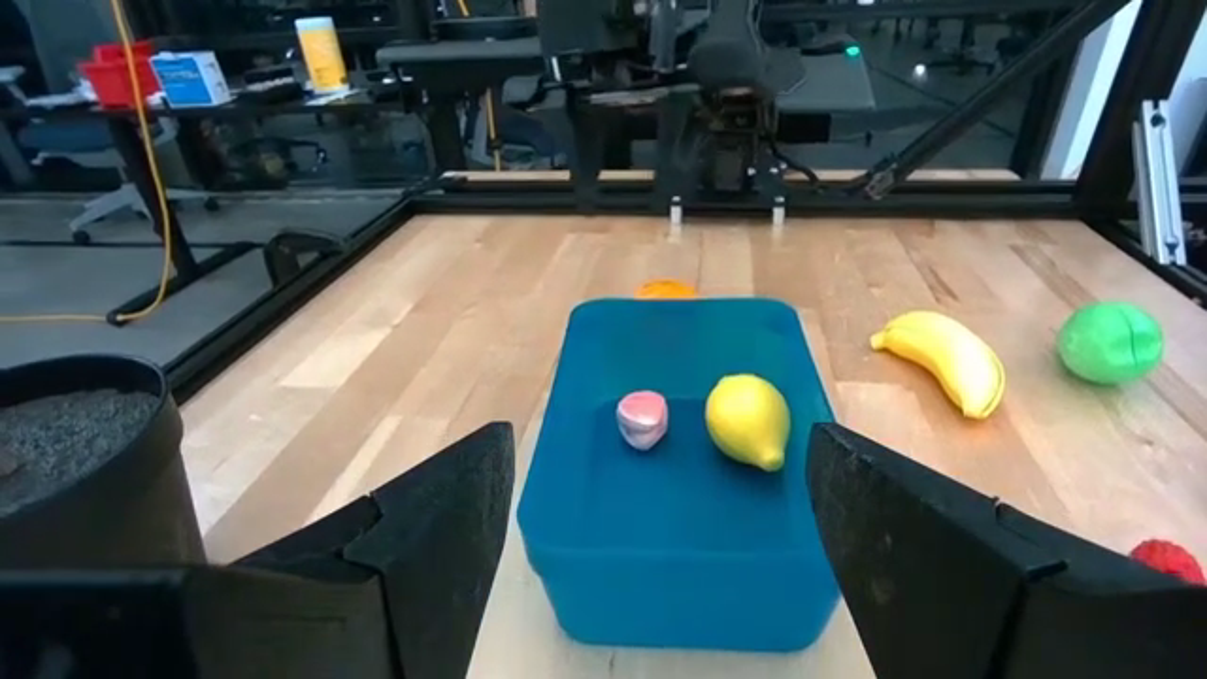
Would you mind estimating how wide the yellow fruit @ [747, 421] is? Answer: About 0.043 m.
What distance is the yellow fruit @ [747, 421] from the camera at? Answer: About 0.309 m.
